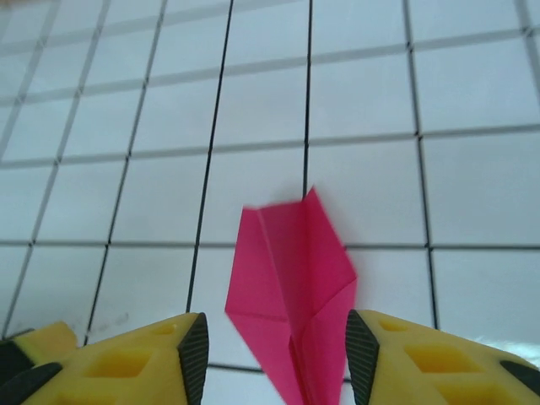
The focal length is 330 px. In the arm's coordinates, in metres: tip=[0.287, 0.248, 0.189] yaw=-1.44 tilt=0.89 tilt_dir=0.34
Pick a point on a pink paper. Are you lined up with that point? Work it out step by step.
Pink paper: pixel (293, 278)
Spot straight below the gripper: (336, 338)
Gap right in the picture: about -0.028 m
Gap up in the picture: about 0.044 m
Picture right, in the arm's axes = (cos(yaw), sin(yaw)) = (cos(-1.44), sin(-1.44)) = (0.130, -0.991)
Picture up, in the arm's axes = (-sin(yaw), cos(yaw)) = (0.991, 0.130)
Move = gap right * picture right + gap up * picture up = -0.028 * (0.130, -0.991) + 0.044 * (0.991, 0.130) = (0.040, 0.033) m
New position = tip + move = (0.287, 0.248) + (0.040, 0.033) = (0.327, 0.281) m
Length of the move = sqrt(0.040^2 + 0.033^2) = 0.052 m
Lined up (within 0.02 m)? 0.052 >= 0.02, so no
